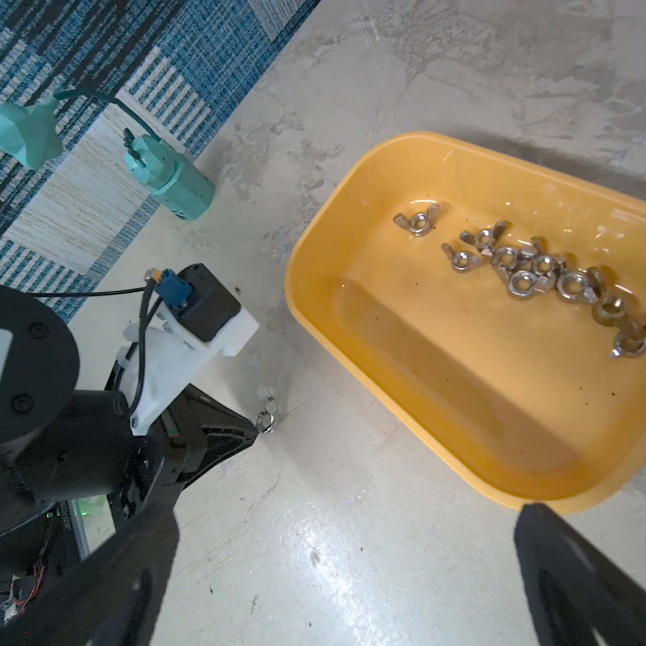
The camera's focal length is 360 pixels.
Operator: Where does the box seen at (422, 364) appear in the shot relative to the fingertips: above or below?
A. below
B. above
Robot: B
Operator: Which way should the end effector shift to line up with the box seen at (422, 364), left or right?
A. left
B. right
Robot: B
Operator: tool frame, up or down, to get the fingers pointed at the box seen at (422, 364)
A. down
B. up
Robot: A
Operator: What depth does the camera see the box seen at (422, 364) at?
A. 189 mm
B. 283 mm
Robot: B
